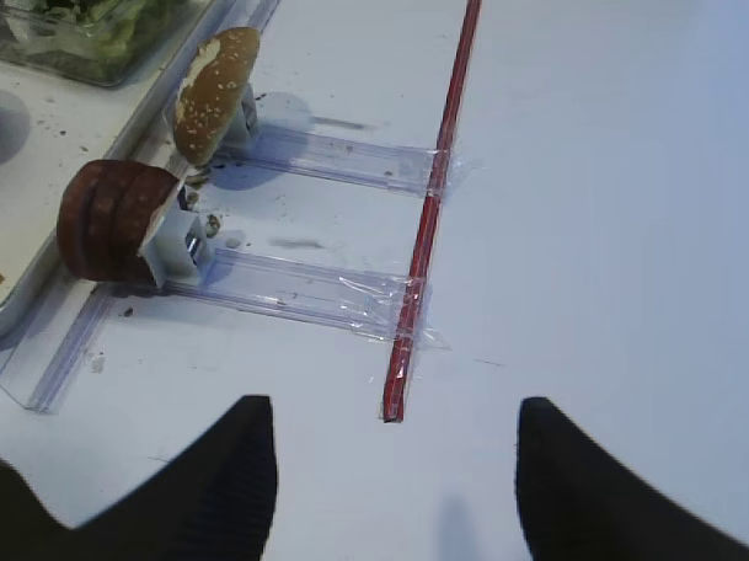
the red strip seen at [427, 228] sideways correction: 2.1 centimeters to the right
the red strip seen at [427, 228] camera depth: 37.2 centimeters
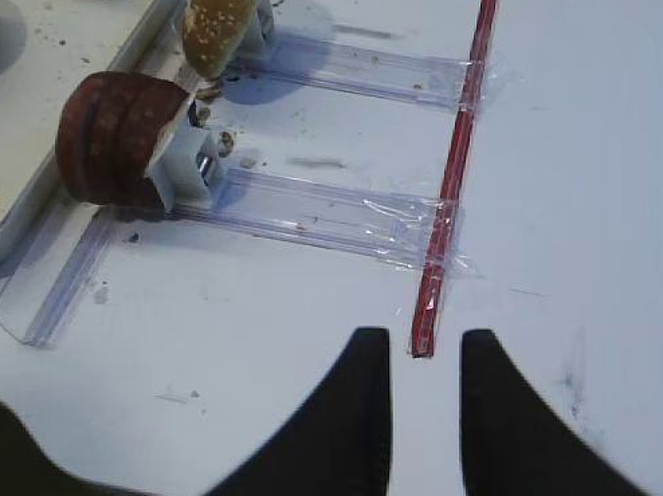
the red strip seen at [471, 94] sideways correction: 2.9 centimeters to the right
the red strip seen at [471, 94] camera depth: 39.6 centimeters
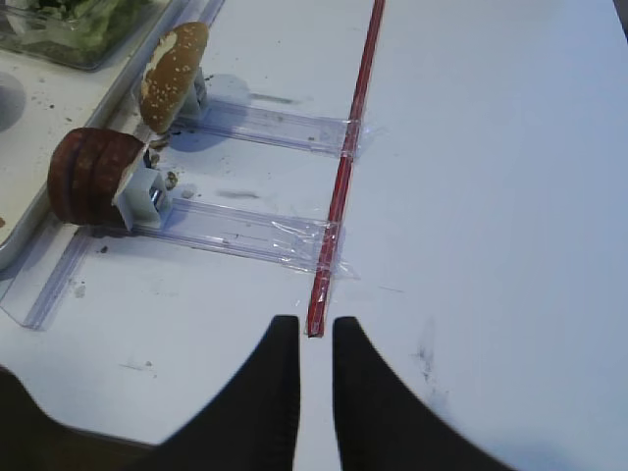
the red strip seen at [319, 296] sideways correction: 0.3 centimeters to the right
the red strip seen at [319, 296] camera depth: 31.4 centimeters
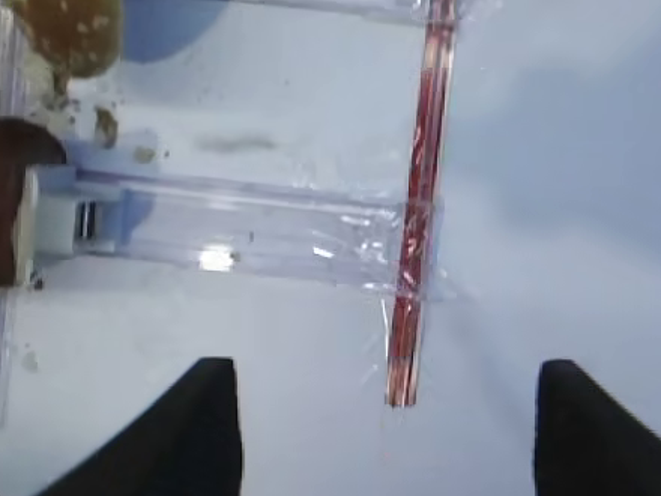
the red strip seen at [439, 36] sideways correction: 2.1 centimeters to the right
the red strip seen at [439, 36] camera depth: 28.4 centimeters
